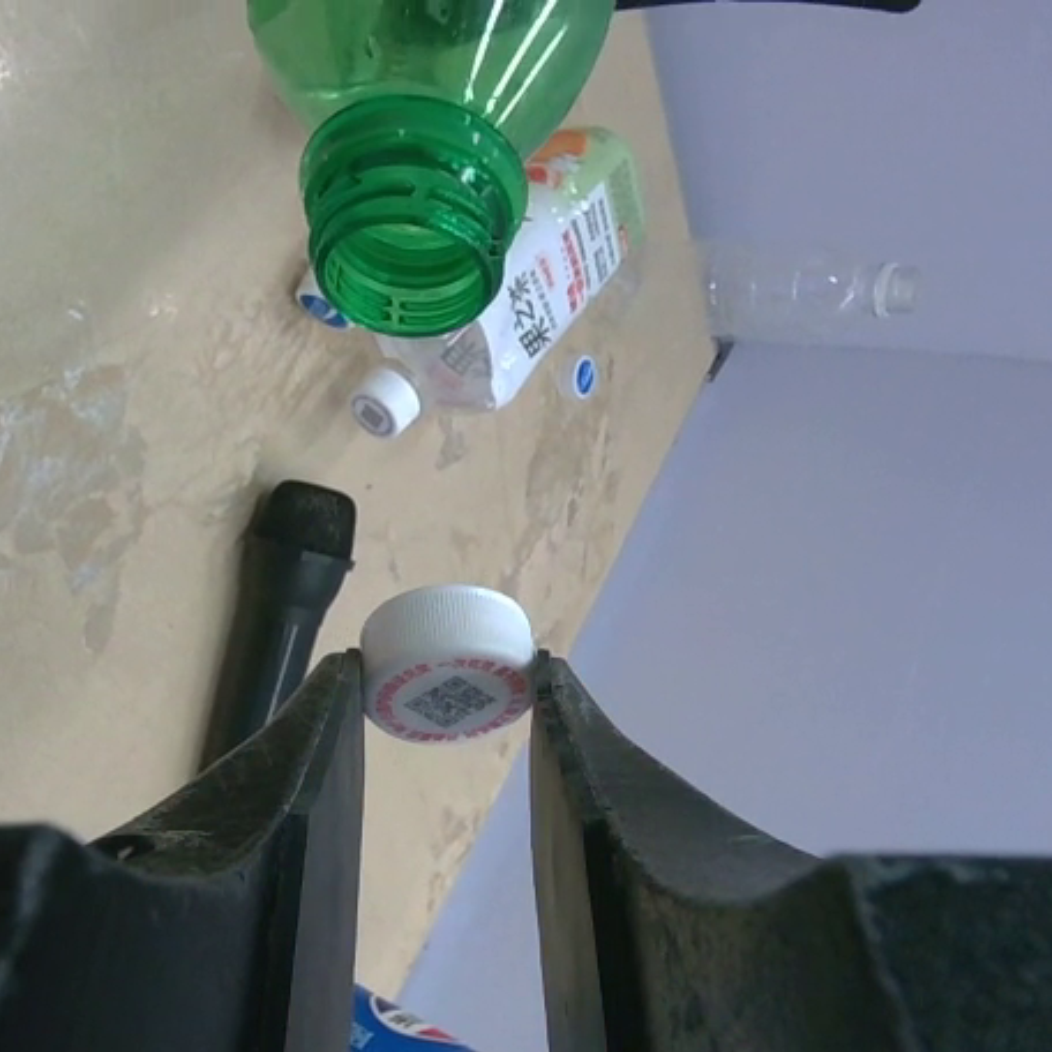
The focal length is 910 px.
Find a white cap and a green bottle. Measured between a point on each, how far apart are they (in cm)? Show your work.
White cap: at (446, 647), depth ≈ 13.5 cm
Green bottle: at (430, 98), depth ≈ 12.0 cm
Gap in the image plane ≈ 7.4 cm
Depth gap = 13.5 - 12.0 = 1.5 cm
Distance = √(gap in the image plane² + depth gap²) = √(7.4² + 1.5²) = 7.6 cm
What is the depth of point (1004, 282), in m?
0.73
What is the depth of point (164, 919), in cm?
3.2
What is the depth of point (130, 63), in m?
0.34
